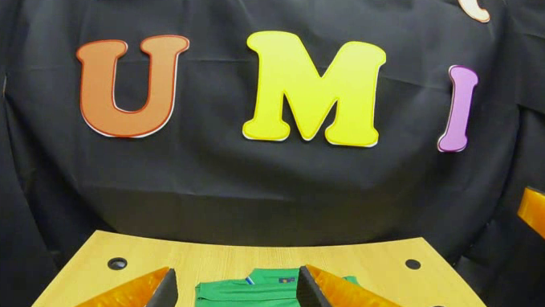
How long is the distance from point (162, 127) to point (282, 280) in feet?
1.676

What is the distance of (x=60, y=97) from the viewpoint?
0.491m

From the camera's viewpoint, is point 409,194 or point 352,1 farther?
point 409,194

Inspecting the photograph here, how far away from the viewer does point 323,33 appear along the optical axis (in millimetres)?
559

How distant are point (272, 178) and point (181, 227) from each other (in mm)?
283

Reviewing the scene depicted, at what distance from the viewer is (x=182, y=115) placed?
56.0 cm

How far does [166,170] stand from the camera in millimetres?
578

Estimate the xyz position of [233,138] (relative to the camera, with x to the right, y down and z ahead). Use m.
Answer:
(-0.087, -0.039, 0.581)

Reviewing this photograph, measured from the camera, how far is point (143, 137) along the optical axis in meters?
0.557

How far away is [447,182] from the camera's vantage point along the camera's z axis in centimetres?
67.7

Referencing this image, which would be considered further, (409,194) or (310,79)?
(409,194)

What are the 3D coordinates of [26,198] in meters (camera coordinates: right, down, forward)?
(-0.729, 0.142, 0.491)

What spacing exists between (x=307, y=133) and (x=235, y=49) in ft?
0.908

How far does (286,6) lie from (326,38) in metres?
0.132

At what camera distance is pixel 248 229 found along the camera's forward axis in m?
0.637

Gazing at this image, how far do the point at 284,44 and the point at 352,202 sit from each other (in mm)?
483

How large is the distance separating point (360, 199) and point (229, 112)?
1.386ft

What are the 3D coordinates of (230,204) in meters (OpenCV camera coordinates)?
(-0.101, 0.142, 0.612)

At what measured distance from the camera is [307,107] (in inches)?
23.03

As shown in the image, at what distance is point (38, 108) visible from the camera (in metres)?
0.462

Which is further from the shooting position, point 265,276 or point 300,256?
point 300,256
